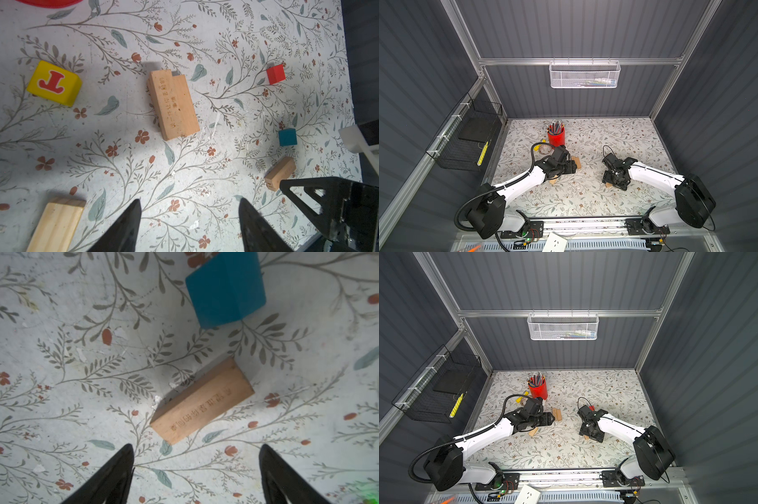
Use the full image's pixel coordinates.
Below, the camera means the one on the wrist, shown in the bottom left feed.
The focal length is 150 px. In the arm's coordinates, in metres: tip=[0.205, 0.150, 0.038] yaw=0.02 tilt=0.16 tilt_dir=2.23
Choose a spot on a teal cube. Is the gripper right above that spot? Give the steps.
Teal cube: at (226, 286)
Spot straight below the gripper: (197, 431)
Gap right in the picture: about 0.014 m
Gap up in the picture: about 0.089 m
Picture right, in the arm's axes = (cos(yaw), sin(yaw)) = (cos(0.02), sin(0.02)) = (1.000, 0.020)
Picture up, in the arm's axes = (-sin(yaw), cos(yaw)) = (-0.020, 1.000)
Move = gap right * picture right + gap up * picture up = 0.014 * (1.000, 0.020) + 0.089 * (-0.020, 1.000) = (0.012, 0.089) m
New position = tip + move = (0.205, 0.150) + (0.012, 0.089) = (0.217, 0.239) m
Distance to move = sqrt(0.012^2 + 0.089^2) = 0.090 m
Lined up (within 0.02 m)? 0.090 >= 0.02, so no
